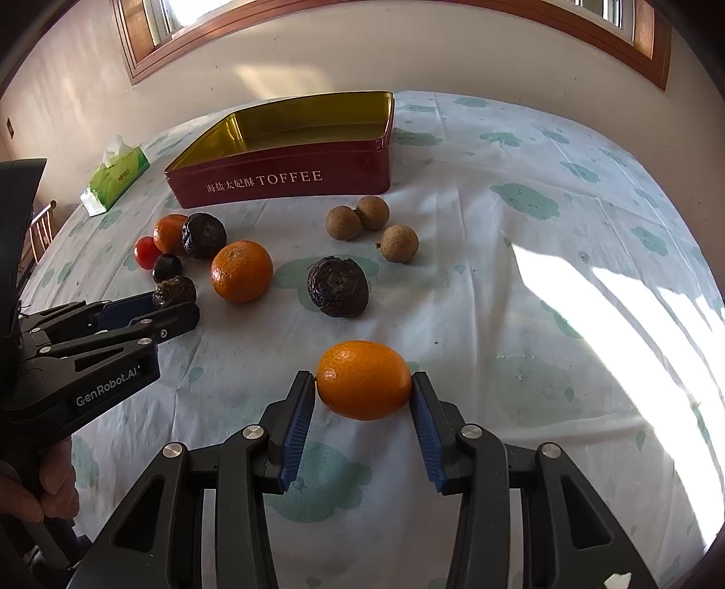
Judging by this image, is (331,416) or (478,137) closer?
(331,416)

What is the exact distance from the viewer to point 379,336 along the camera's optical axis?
0.500 feet

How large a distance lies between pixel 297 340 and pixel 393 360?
6.9cm

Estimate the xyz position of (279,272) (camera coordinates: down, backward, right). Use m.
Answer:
(-0.024, -0.186, -0.056)

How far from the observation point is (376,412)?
103 millimetres

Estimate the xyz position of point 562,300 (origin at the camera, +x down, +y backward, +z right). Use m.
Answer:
(-0.005, -0.155, 0.137)

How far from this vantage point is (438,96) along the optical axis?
391 mm

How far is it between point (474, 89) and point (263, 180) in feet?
1.827

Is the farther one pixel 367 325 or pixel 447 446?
pixel 367 325

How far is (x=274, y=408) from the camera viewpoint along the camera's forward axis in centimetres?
8.8

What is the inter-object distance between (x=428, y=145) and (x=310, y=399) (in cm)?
29.0

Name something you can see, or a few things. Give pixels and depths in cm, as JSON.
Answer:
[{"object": "kumquat", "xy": [363, 379], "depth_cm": 10.1}]

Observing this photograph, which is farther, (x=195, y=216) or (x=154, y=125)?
(x=154, y=125)

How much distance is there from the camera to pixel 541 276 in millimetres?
166

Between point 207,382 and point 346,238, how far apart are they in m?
0.132

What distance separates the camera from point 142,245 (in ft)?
0.618

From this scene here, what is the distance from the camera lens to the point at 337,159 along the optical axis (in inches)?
7.80

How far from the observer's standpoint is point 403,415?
5.00 inches
